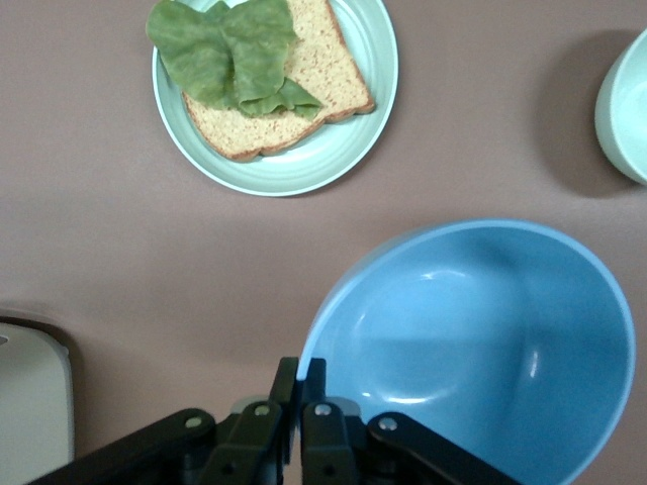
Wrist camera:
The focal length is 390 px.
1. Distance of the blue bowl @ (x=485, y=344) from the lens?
18.8 cm
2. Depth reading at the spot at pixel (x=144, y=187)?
35.8 cm
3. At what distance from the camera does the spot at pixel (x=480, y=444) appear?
18.4 cm
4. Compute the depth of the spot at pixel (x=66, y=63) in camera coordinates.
34.8 cm
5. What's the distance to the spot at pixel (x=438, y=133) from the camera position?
33.6 cm
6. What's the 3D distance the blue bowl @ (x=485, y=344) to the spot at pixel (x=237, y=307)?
24.1 cm
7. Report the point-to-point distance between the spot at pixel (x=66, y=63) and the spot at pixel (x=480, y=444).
43.3 cm
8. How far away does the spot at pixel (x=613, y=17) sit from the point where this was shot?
31.6 cm
